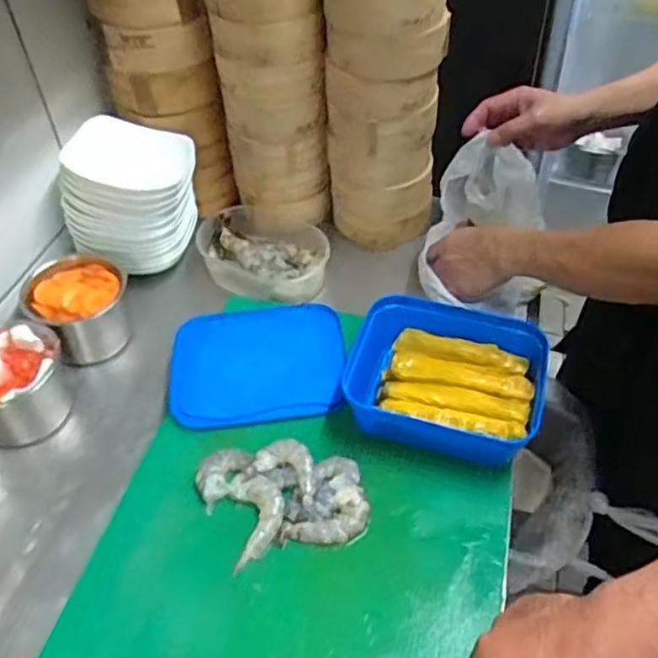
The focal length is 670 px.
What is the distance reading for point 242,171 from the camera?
3.152 feet

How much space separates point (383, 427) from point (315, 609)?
185 millimetres

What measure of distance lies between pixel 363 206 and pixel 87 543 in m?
0.537

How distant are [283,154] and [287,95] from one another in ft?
0.316

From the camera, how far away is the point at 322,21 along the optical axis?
0.792 m

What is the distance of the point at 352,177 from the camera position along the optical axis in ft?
2.950

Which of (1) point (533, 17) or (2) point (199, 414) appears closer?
(2) point (199, 414)

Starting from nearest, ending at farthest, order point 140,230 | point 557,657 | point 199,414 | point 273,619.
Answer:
point 557,657
point 273,619
point 199,414
point 140,230

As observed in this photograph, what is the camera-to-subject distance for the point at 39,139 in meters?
0.872

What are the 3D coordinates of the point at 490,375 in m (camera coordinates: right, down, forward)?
(0.177, 0.050, 0.738)

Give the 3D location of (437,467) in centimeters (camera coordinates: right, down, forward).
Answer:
(11.3, 14.3, 71.4)

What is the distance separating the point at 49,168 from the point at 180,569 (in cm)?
55.8

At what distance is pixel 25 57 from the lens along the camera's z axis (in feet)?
2.644

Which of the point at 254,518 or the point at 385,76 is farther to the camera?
the point at 385,76

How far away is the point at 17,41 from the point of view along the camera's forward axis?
78.9cm

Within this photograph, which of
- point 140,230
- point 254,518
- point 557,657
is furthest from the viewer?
point 140,230

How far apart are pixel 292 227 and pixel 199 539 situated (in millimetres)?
482

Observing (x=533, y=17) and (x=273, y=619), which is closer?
(x=273, y=619)

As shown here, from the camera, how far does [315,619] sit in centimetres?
62.0

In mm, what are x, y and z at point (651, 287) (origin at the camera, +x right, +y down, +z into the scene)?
(313, -41, 641)

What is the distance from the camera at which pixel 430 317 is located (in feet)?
2.598

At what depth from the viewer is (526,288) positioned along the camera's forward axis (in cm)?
93.6

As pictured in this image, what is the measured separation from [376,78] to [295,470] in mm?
456
